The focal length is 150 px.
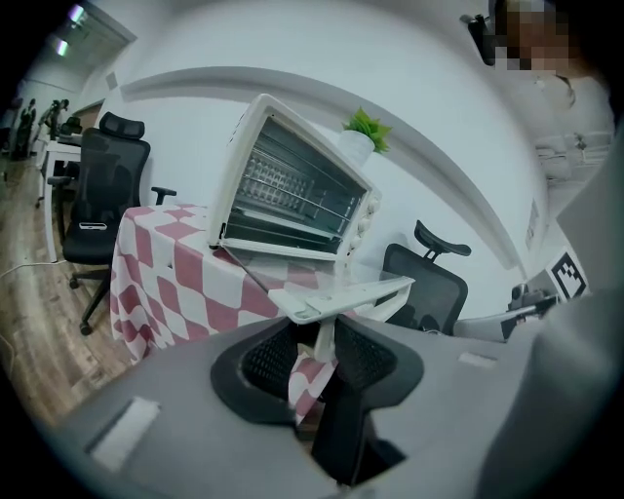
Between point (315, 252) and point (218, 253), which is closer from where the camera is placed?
point (218, 253)

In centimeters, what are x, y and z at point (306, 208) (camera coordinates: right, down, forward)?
(-1.6, -8.9, 32.1)

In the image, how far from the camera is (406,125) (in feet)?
1.75

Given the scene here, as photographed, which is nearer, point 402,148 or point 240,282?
point 240,282

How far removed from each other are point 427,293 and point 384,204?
1.757ft

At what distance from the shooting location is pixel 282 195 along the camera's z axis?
10.63 inches

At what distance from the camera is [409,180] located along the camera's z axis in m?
0.74

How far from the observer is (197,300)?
0.731ft

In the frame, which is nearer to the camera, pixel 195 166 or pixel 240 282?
pixel 240 282

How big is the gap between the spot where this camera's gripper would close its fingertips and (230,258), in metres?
0.20

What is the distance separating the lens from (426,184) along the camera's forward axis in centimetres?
73.8

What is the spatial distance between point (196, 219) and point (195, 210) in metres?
0.10

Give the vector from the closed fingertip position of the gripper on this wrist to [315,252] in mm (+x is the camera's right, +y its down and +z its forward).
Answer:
(-4, -40, 278)

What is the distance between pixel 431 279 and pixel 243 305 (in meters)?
0.85

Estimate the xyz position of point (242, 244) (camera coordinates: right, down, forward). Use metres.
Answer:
(-0.129, -0.007, 0.250)

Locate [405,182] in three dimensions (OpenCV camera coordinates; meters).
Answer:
(0.534, -0.383, 0.740)

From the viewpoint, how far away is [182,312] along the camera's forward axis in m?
0.23

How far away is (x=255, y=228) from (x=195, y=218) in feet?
0.68

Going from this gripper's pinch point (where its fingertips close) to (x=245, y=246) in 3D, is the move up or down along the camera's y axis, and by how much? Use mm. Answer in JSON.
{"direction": "up", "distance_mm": 57}

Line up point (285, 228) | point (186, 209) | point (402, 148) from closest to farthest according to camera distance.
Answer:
point (285, 228) → point (186, 209) → point (402, 148)

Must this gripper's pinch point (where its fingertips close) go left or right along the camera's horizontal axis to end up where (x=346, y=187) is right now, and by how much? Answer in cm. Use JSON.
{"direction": "right", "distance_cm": 7.7}

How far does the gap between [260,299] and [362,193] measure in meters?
0.37

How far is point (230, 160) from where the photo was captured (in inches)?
6.99

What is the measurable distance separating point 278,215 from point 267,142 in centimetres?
13.5

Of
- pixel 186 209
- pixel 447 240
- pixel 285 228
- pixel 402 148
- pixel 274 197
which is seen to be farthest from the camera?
pixel 447 240

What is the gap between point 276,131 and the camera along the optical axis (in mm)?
196

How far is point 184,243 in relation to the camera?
0.21 metres
